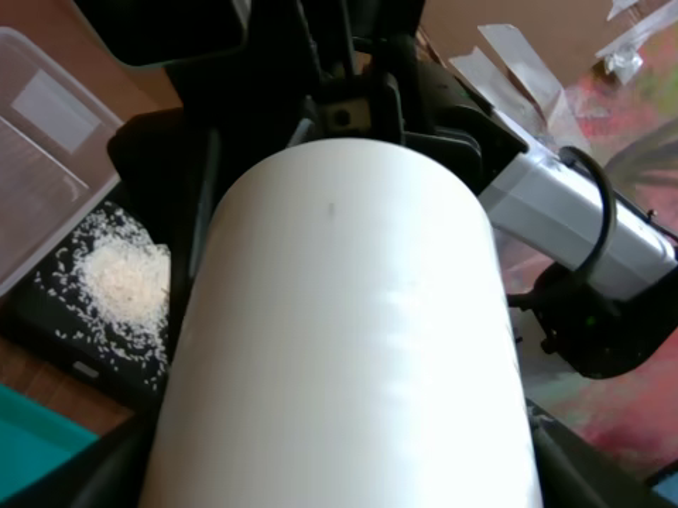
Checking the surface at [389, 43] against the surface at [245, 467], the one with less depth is the surface at [245, 467].
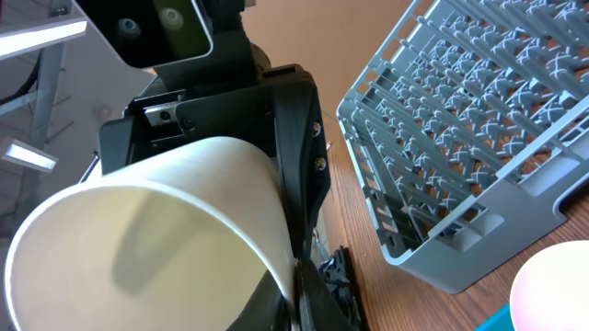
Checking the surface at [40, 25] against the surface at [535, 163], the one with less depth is the surface at [535, 163].
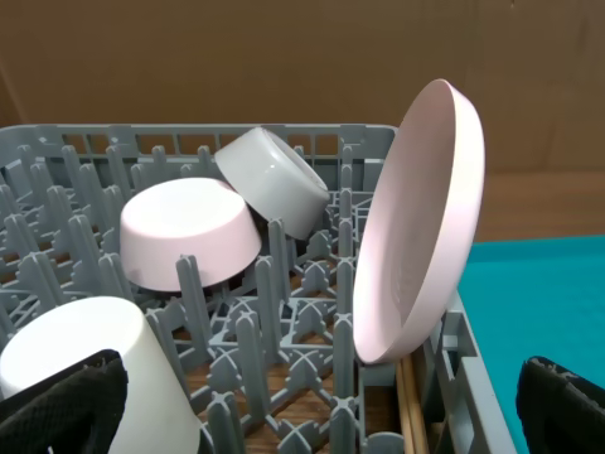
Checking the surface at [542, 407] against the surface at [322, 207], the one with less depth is the surface at [542, 407].
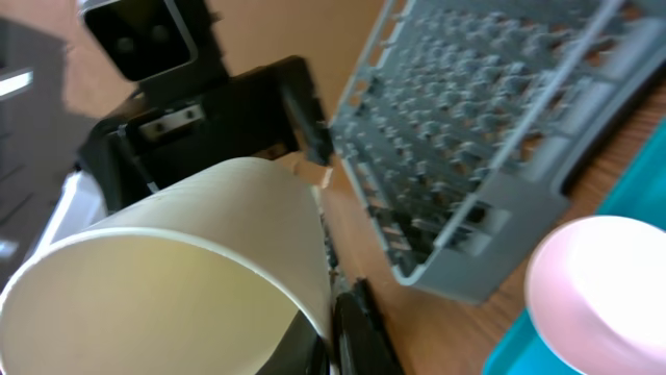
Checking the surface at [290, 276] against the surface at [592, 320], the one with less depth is the surface at [290, 276].
